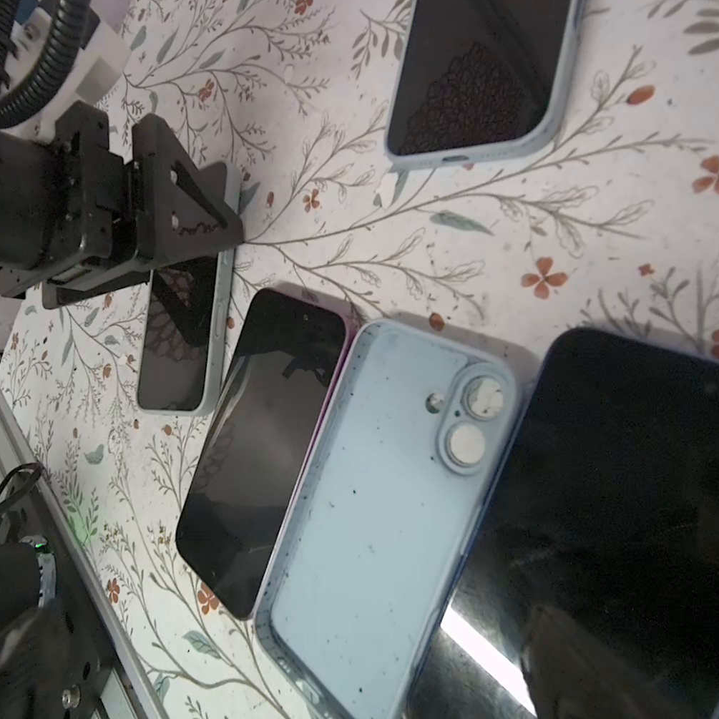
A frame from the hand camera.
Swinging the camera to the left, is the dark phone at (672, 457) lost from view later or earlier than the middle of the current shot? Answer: earlier
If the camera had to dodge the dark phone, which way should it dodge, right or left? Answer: left
